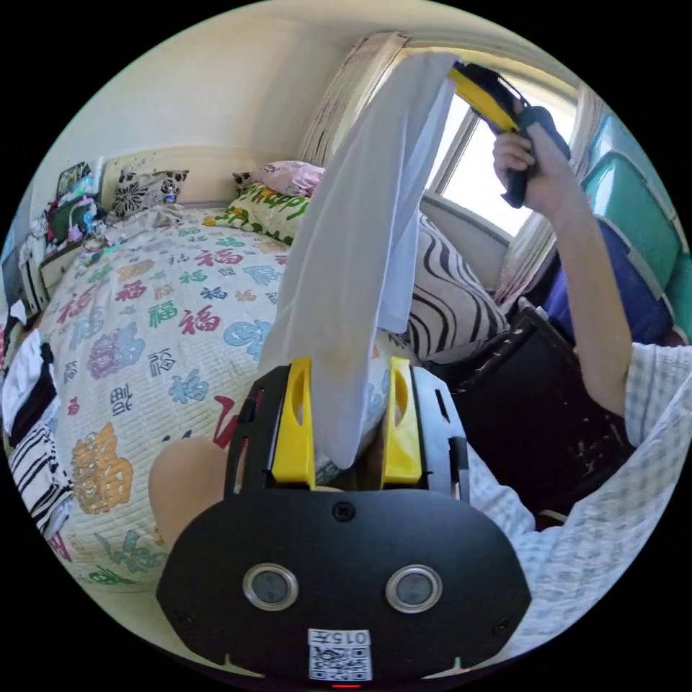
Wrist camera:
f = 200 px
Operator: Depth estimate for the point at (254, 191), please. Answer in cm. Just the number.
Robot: 113.0
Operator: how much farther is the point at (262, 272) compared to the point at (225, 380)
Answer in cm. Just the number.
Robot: 33.9
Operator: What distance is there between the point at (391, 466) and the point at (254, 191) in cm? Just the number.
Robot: 181.3
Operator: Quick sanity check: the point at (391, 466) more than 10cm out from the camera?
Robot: No
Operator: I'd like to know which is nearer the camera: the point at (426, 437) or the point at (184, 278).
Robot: point at (426, 437)
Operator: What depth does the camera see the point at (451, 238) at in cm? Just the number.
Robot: 96.2
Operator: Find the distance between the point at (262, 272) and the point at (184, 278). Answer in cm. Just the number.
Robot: 29.8
